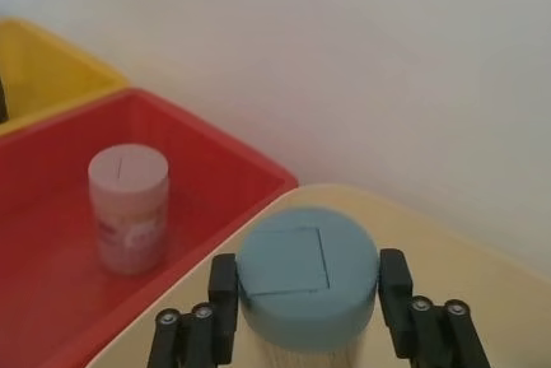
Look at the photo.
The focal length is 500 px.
Measure the width of the white-lidded jar from the image.

approximately 0.044 m

How far back from the lens is the yellow bin?

approximately 0.489 m

What size is the white-lidded jar along its longest edge?

approximately 0.089 m

